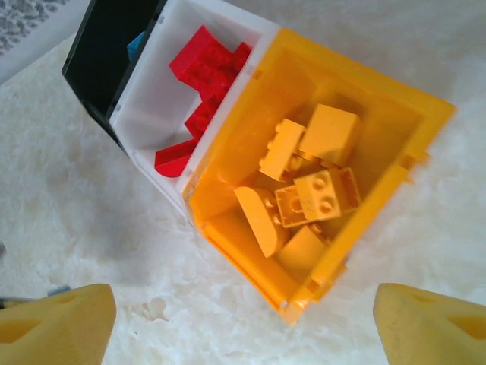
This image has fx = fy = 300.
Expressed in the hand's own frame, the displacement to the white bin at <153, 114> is 93 mm left, 5 mm up and 241 mm forward.
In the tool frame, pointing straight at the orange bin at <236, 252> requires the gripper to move down.
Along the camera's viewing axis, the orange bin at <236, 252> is 247 mm out.
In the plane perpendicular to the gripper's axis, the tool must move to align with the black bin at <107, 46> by 161 mm left and 69 mm up.
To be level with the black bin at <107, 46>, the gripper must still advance 323 mm.
